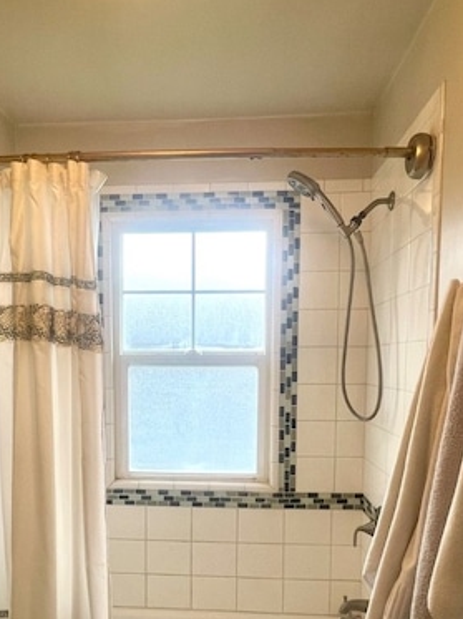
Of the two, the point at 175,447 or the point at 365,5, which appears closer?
the point at 365,5

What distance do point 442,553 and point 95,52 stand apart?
5.94 feet

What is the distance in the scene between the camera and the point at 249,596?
7.95 feet

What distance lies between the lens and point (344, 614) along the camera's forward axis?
89.6 inches

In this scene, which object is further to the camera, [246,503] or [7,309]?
[246,503]

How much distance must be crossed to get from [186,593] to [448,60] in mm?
2136

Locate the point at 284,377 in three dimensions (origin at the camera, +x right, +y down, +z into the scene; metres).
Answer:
(0.22, 0.32, 2.59)

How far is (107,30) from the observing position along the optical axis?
1940 millimetres

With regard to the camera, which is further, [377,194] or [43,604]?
[377,194]

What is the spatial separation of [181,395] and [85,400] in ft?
3.13

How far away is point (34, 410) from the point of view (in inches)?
65.8

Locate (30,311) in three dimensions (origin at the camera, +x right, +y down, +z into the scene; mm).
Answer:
(-591, 19, 1725)

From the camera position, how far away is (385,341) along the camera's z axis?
7.54 feet

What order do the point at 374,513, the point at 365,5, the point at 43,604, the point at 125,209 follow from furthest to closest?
the point at 125,209 > the point at 374,513 > the point at 365,5 > the point at 43,604

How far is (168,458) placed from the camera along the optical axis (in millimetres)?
2625

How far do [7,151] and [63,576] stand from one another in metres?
1.78

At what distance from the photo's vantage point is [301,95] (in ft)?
8.00

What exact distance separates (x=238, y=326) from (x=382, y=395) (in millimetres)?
711

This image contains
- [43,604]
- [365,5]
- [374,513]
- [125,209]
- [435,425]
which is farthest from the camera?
[125,209]

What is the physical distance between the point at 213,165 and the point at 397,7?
0.96 metres

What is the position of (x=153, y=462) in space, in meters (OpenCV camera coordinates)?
(-0.36, 0.72, 2.62)

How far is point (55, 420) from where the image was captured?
5.51 ft

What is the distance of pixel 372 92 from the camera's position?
244 cm
